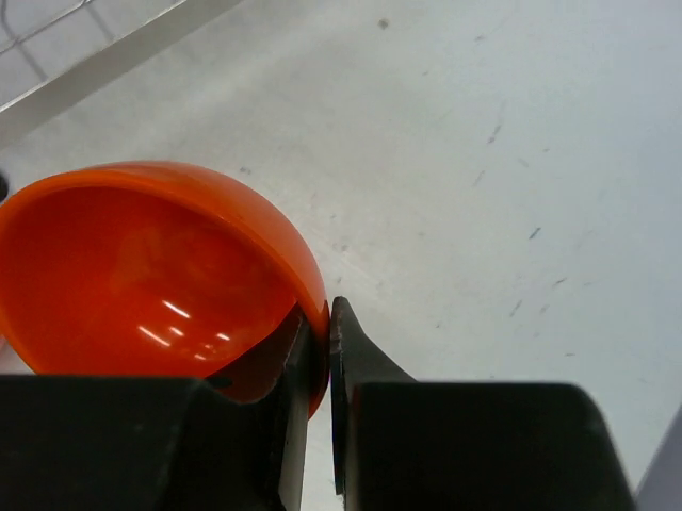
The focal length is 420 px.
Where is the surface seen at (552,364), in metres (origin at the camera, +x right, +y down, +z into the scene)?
(0.168, 0.082, 0.329)

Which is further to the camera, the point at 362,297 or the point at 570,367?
the point at 570,367

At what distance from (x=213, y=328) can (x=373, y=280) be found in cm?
14.8

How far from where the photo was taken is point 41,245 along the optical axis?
0.132 metres

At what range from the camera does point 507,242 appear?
1.036 feet

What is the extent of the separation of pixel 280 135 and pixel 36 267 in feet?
0.577

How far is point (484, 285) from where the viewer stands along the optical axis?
0.313 m

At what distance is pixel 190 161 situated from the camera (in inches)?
10.45

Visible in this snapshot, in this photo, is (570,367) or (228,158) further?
(570,367)

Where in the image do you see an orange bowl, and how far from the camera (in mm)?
(148,266), 159 mm

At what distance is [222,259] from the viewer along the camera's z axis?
0.159 m

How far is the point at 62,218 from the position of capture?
0.429 feet

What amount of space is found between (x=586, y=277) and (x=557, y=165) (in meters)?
0.092

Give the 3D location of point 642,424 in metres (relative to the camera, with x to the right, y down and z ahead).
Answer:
(0.255, 0.138, 0.351)

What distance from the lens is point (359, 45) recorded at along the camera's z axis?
28.4cm

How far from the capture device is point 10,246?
0.124 meters

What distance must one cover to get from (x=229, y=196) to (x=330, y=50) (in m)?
0.206

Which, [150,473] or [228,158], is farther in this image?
[228,158]
